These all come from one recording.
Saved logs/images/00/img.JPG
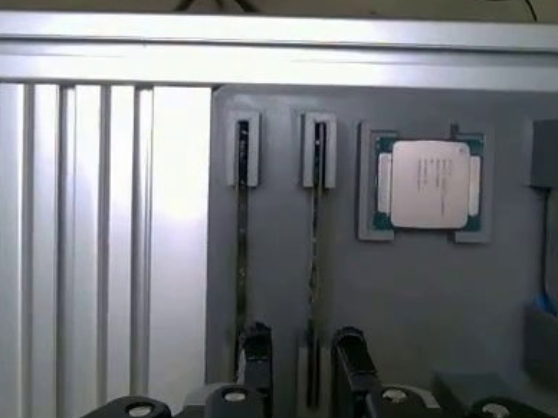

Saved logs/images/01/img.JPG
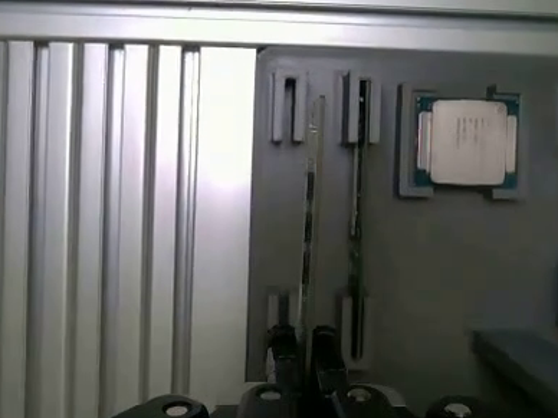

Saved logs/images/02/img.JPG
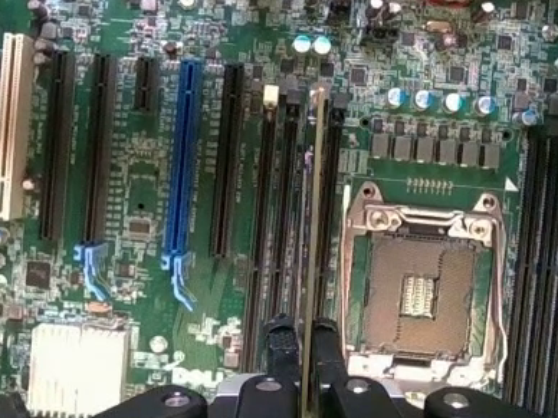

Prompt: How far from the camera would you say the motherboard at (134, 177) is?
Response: 10.6 inches.

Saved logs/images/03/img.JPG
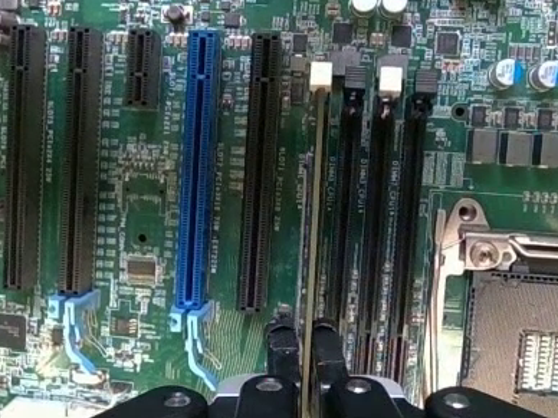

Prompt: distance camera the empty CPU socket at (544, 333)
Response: 7.3 inches.

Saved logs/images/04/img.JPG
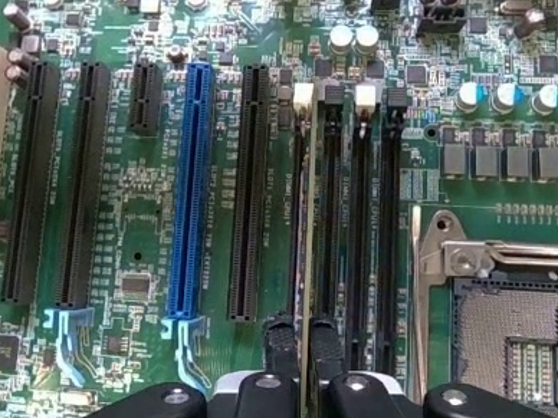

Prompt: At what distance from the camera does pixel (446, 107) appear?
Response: 8.0 inches.

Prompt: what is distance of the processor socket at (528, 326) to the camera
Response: 7.5 inches.

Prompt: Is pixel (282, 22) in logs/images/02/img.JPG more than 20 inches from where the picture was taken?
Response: Nope.

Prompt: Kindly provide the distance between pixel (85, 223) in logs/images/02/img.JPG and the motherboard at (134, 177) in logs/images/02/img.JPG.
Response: 1.2 inches.

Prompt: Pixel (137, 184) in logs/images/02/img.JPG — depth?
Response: 10.6 inches.

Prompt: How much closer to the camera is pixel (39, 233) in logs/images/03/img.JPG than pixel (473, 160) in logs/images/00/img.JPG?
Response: 3.1 inches.

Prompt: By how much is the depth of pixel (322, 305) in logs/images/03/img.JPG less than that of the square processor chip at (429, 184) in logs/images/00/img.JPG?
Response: 3.2 inches.

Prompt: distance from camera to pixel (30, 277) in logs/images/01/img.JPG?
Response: 11.6 inches.

